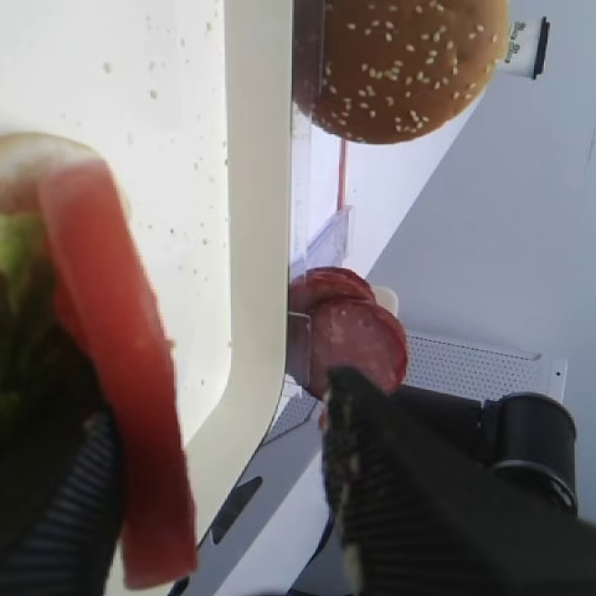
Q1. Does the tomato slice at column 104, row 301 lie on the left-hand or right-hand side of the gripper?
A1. left

